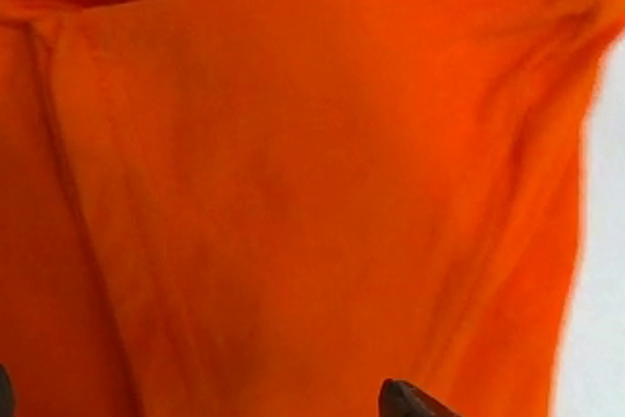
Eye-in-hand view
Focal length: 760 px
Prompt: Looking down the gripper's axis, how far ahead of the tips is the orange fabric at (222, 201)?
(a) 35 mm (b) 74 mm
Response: b

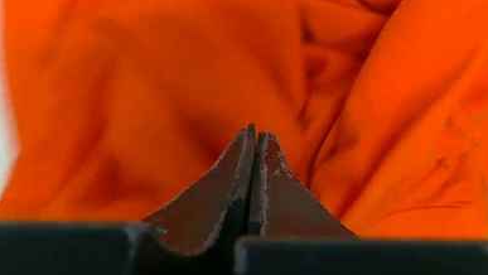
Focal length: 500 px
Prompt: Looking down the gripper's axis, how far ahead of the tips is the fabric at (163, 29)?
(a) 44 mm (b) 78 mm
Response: b

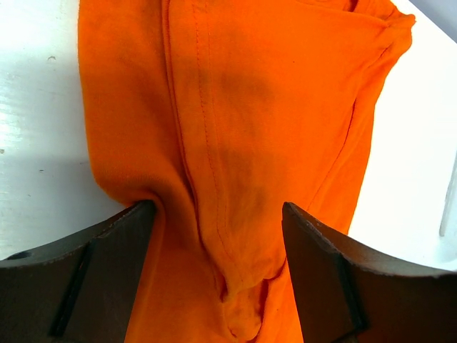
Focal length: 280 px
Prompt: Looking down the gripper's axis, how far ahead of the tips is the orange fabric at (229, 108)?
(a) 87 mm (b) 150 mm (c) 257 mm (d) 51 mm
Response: d

